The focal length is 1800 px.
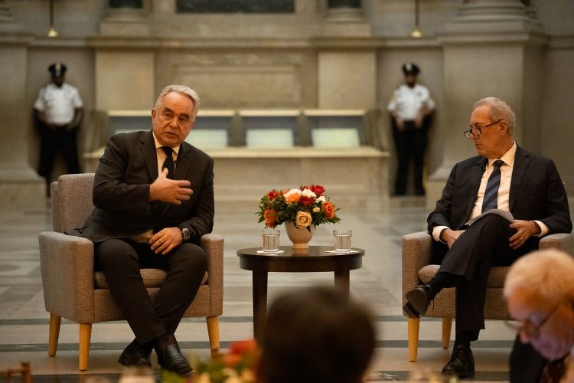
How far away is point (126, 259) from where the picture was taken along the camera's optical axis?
800cm

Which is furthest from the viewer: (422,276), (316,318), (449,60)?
(449,60)

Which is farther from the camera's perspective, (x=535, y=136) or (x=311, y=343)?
(x=535, y=136)

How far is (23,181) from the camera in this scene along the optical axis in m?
24.1

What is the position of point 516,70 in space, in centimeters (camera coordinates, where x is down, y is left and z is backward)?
(-157, -298, -2323)

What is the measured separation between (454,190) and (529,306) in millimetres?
5193

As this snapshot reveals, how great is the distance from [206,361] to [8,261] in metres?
11.4

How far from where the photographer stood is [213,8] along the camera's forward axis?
26868mm

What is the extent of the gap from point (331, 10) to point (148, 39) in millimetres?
2772

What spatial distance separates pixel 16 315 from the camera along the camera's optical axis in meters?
10.7

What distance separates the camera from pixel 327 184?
23.8 meters

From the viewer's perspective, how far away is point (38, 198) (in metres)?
24.2

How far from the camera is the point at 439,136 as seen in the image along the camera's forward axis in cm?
2658

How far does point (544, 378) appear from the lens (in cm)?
426

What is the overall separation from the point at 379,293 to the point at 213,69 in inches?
600

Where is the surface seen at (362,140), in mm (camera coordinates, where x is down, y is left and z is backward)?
(-708, -1048, -24966)

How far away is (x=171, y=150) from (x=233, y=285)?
4134 mm

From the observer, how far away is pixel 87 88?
2656 cm

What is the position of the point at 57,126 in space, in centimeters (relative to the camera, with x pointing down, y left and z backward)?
(-92, 322, -2522)

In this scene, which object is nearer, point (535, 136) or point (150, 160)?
point (150, 160)

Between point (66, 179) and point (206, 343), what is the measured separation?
43.8 inches

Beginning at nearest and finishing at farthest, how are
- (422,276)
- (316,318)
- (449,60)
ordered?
(316,318) < (422,276) < (449,60)

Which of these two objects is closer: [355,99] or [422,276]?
[422,276]
